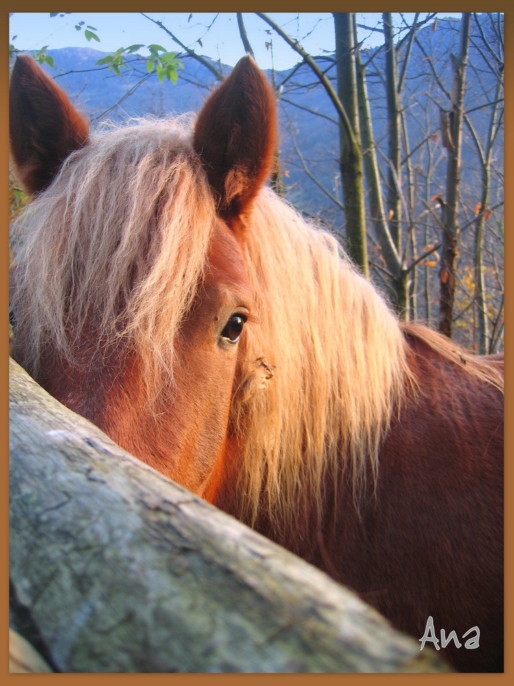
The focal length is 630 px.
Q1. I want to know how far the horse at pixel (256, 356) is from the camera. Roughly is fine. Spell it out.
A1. one hundred five centimetres

